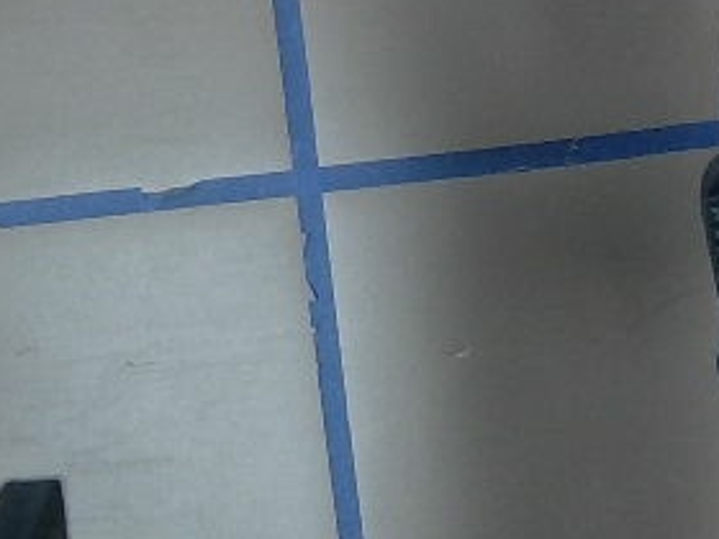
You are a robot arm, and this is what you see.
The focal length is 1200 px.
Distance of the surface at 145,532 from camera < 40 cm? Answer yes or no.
no

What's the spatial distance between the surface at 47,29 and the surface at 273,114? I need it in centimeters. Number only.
9.0

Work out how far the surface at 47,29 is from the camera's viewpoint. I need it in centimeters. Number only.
44.3

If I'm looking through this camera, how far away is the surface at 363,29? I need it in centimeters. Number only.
43.7

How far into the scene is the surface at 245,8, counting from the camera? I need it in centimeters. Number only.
43.8

